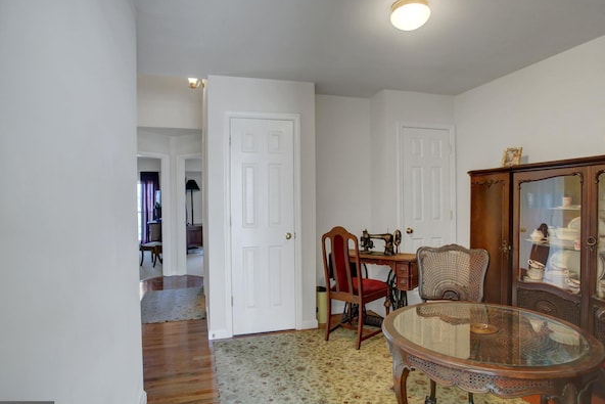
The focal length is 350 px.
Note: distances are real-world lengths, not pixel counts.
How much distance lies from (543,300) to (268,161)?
2748mm

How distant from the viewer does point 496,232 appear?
10.5ft

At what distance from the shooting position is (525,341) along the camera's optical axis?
4.95 ft

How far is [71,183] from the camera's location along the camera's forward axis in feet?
3.65

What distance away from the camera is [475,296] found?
237 cm

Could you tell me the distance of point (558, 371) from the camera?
3.94 ft

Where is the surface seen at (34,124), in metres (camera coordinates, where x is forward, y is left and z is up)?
(0.89, 0.67, 0.19)

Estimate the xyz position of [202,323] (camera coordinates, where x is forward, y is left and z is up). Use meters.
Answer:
(3.81, 1.09, -1.34)

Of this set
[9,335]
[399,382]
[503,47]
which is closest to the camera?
[9,335]

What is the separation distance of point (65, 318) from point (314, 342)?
254 centimetres

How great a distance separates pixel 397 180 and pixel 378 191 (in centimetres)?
29

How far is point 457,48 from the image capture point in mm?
2857

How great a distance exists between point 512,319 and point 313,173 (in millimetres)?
2347

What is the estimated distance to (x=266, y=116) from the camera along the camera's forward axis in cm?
354

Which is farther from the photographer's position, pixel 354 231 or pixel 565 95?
pixel 354 231

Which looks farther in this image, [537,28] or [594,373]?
[537,28]

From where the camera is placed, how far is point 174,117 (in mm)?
5129

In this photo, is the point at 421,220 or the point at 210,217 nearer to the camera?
the point at 210,217

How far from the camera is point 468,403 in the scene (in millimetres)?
2138

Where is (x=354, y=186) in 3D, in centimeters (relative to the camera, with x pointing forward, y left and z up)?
(423, -64, 19)

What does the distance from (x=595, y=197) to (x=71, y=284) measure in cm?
306

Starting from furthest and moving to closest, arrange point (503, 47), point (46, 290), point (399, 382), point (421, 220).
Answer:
point (421, 220)
point (503, 47)
point (399, 382)
point (46, 290)

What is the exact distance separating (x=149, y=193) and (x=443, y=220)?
7.65 metres
